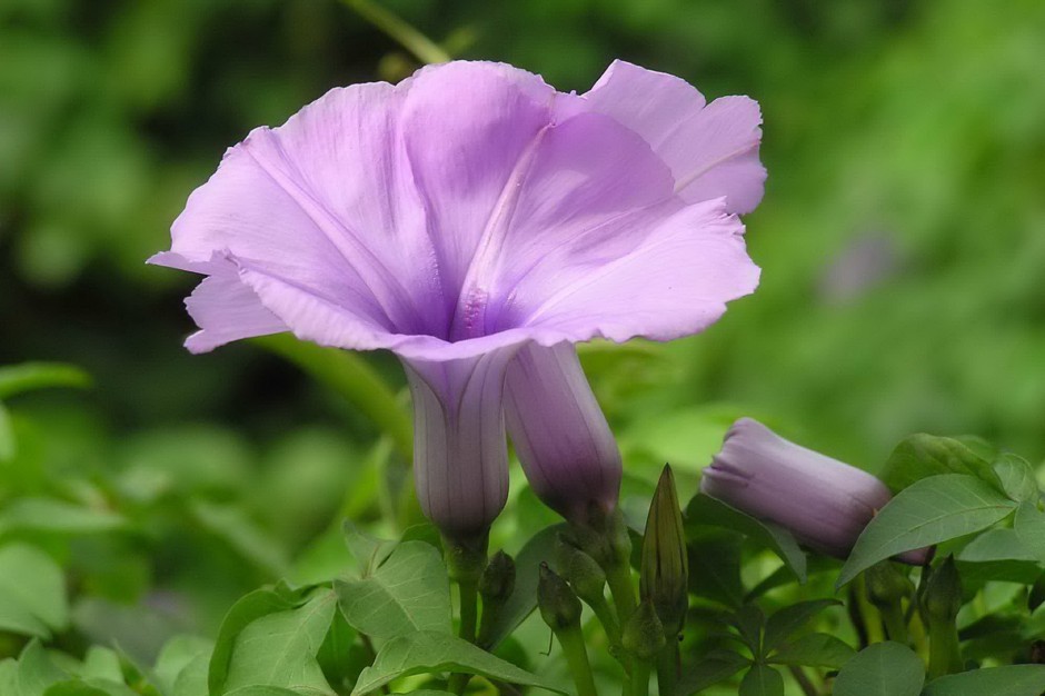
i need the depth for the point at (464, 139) Approximately 25.7 cm.
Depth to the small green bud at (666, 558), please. Approximately 24.3 cm.
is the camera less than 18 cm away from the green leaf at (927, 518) No.
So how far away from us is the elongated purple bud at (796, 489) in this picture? Approximately 25.7 cm.
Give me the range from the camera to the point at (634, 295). Approximately 23.3 cm.
